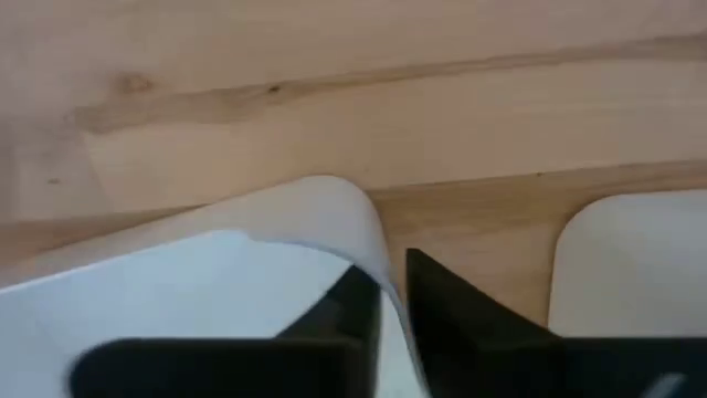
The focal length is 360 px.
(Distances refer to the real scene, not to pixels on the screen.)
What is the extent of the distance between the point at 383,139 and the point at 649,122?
0.365 feet

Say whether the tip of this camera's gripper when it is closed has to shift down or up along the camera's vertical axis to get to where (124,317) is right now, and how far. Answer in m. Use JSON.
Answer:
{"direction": "down", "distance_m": 0.039}

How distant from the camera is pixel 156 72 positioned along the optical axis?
14.2 cm

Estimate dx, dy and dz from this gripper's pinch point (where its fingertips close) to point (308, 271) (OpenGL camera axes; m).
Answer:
(-0.032, -0.013, -0.056)

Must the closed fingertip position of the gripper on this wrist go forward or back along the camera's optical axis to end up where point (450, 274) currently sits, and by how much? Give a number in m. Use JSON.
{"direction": "back", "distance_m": 0.026}

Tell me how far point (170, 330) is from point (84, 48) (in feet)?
0.43

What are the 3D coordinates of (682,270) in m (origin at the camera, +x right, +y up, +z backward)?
(0.142, -0.030, -0.154)

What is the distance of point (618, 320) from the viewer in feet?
0.53

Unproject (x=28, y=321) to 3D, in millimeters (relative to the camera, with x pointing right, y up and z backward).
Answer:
(-166, -60, -179)

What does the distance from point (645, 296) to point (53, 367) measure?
29.6 centimetres

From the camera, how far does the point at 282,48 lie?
0.14m

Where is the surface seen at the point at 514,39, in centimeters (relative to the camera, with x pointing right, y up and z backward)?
(6.1, 6.3, -13.7)

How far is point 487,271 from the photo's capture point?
0.575 feet

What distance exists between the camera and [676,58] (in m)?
0.14

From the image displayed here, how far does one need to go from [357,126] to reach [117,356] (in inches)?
4.98

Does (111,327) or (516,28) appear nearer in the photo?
(516,28)

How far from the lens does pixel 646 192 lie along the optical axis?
0.524 feet

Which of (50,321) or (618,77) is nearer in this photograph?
(618,77)

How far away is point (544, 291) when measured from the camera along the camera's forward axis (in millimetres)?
179

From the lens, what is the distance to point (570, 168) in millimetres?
156

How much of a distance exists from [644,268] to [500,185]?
0.232ft

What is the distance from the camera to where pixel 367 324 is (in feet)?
0.24

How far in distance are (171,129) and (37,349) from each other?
144 millimetres

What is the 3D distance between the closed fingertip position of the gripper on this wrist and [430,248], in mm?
66
